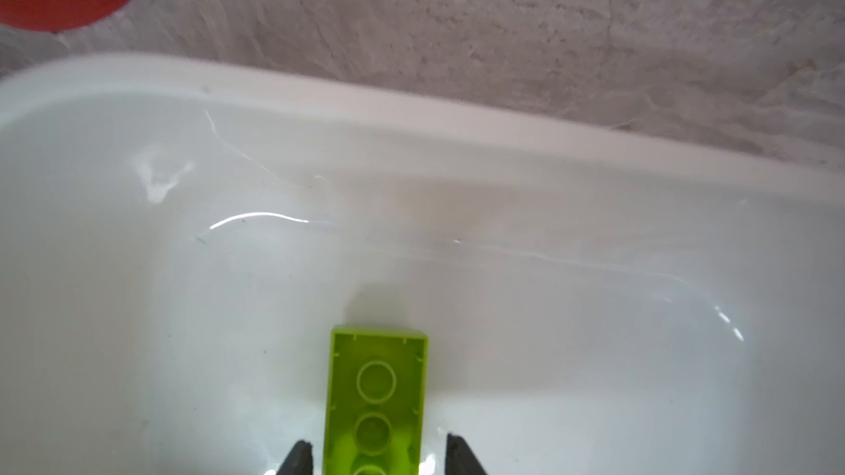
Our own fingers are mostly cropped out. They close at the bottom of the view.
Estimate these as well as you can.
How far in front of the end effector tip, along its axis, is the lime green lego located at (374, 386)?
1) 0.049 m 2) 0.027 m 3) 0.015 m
3
